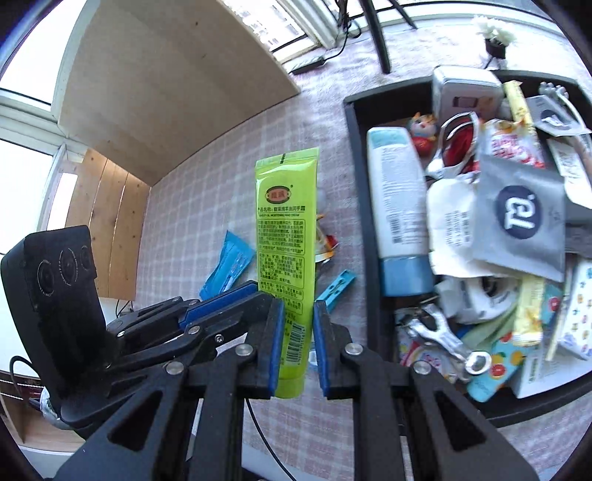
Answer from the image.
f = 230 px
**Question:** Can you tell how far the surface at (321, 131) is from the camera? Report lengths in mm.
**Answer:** I'd say 267 millimetres.

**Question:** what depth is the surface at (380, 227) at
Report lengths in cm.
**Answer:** Around 16.1 centimetres.

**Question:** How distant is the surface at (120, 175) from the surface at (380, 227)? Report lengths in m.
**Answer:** I'd say 0.726 metres.

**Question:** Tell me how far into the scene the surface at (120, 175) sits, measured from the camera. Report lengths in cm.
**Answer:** The surface at (120, 175) sits about 51.5 centimetres away.

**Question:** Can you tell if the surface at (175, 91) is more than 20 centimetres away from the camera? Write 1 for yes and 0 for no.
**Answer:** 1

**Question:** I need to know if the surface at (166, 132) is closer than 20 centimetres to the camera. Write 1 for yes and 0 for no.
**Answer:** 0

